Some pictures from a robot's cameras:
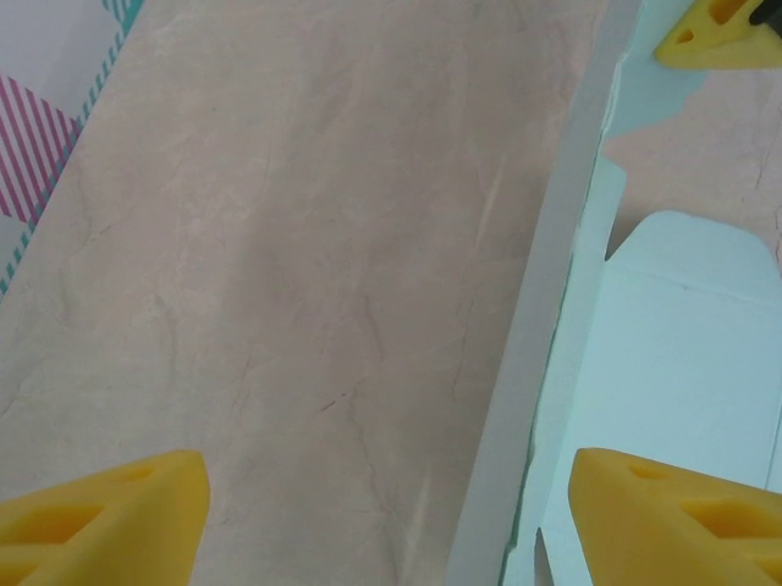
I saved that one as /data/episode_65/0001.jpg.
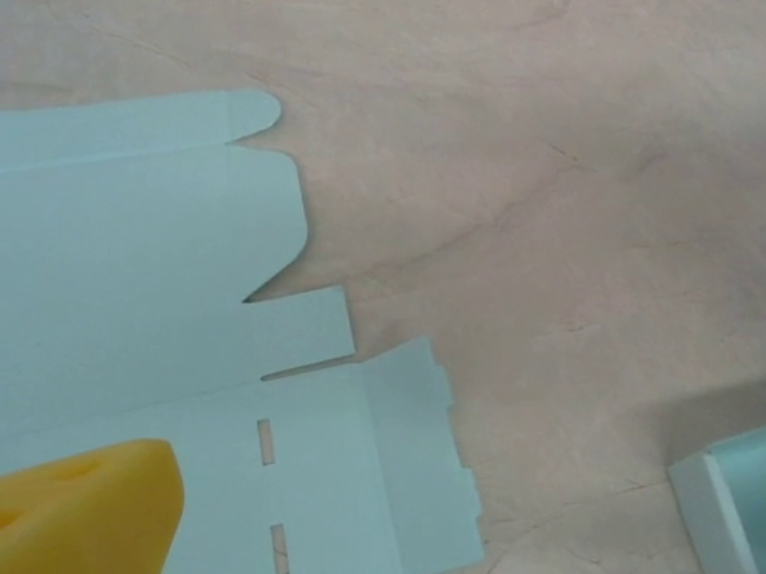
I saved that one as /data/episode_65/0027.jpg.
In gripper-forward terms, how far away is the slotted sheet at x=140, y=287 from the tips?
18.9 cm
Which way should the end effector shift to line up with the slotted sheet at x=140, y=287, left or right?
Left
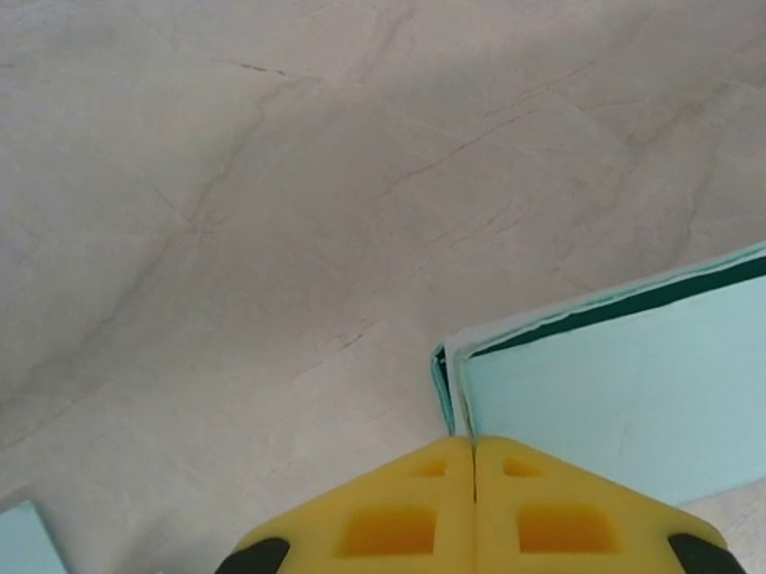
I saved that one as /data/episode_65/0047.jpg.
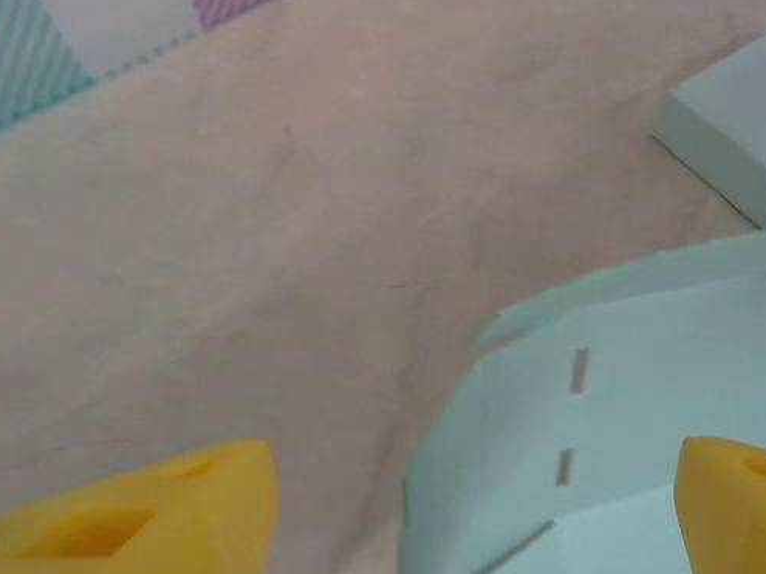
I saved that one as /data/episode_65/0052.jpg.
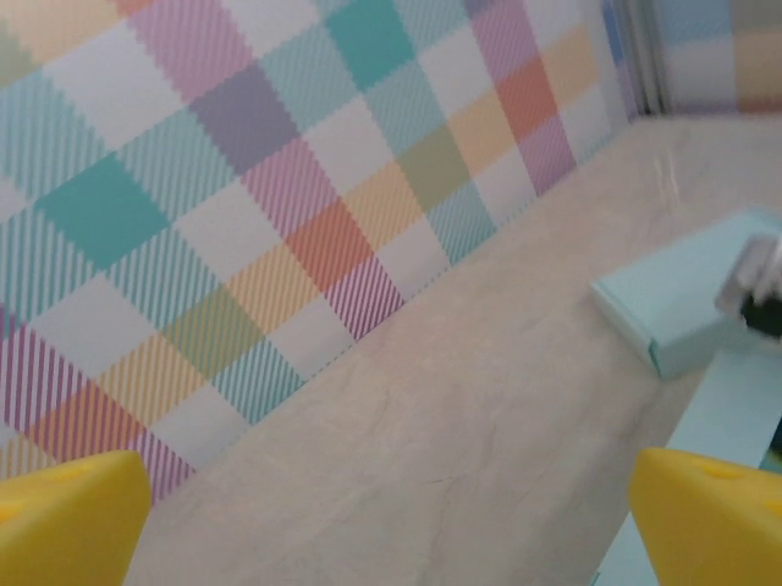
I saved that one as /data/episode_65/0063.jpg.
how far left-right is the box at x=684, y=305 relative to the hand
23.9 cm right
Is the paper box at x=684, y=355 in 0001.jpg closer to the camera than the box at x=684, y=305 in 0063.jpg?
Yes
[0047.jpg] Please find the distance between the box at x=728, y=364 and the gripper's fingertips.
5.7 cm
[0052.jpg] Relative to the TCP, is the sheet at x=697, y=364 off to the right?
Yes
